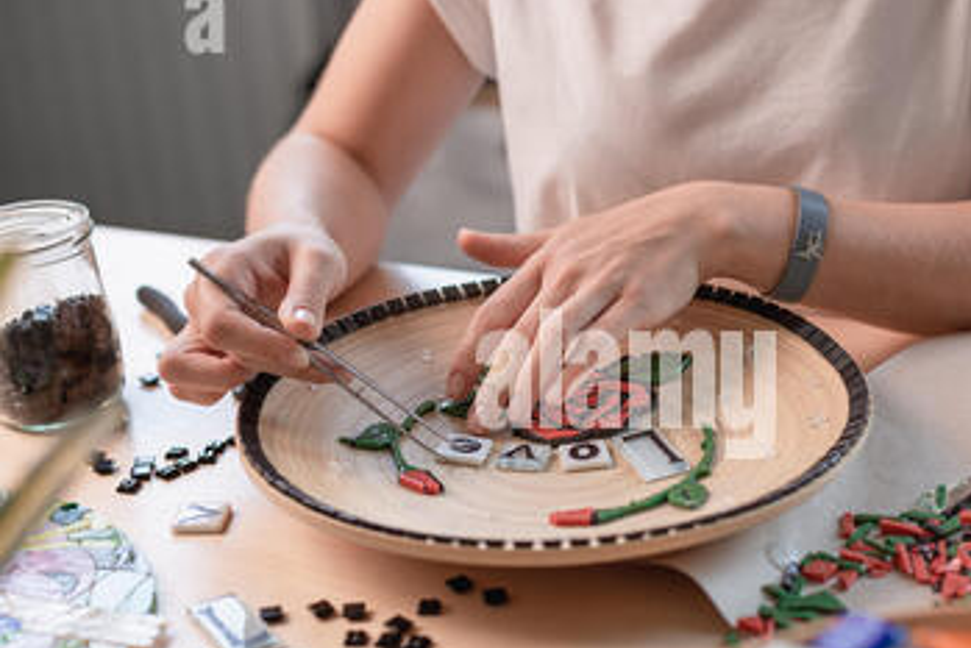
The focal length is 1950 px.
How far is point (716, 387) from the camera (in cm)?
91.8
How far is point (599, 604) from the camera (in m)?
0.803
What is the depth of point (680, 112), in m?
1.089
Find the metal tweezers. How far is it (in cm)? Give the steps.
Position in the image: (324, 360)
Endpoints: (190, 260), (446, 440)
Apparent span = √((446 - 190)² + (440 - 260)²) = 313 px
Real span ≈ 14.5 cm
Distance from the camera = focal length · real span / apparent span = 1950 · 14.5 / 313 = 90.3 cm
